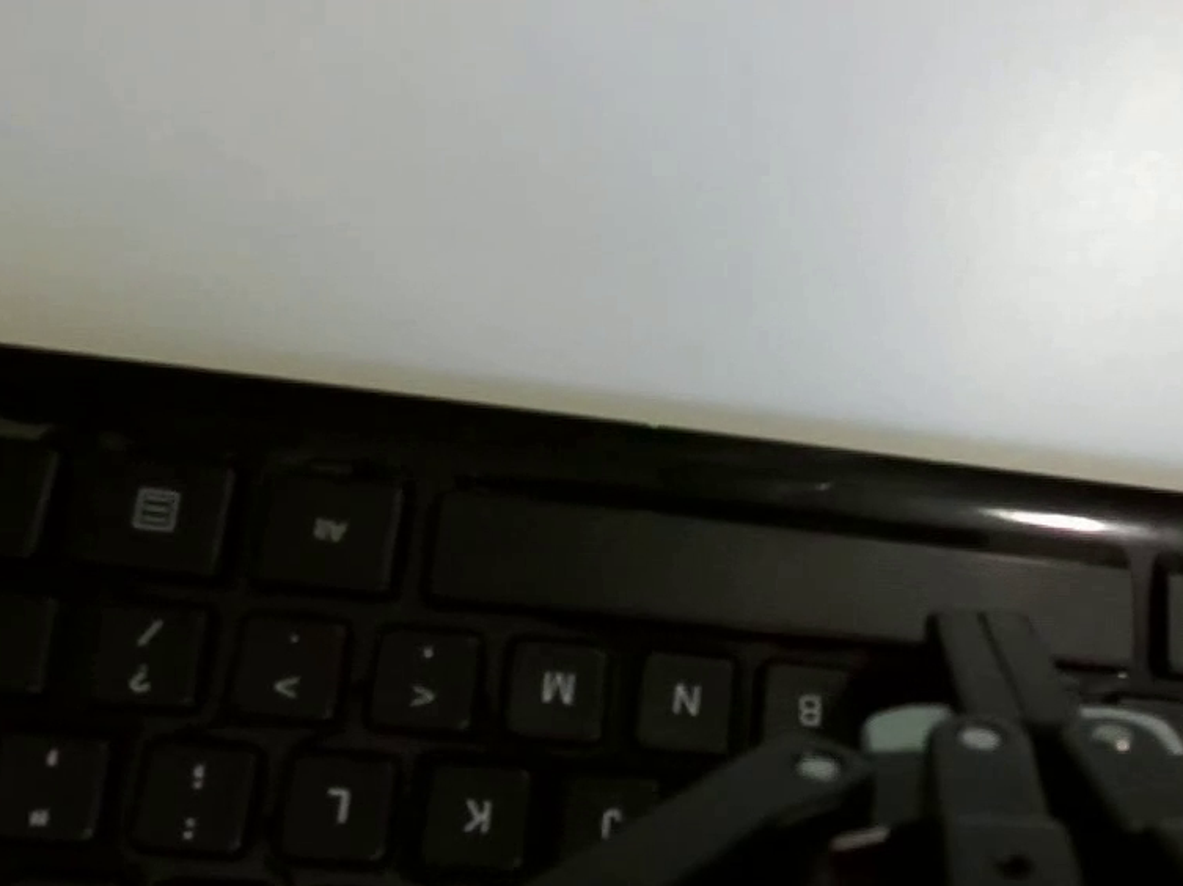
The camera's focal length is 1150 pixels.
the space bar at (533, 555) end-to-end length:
10.9cm
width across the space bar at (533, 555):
1.7cm
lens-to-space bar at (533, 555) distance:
17.2cm
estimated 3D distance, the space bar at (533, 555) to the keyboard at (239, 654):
4.3cm
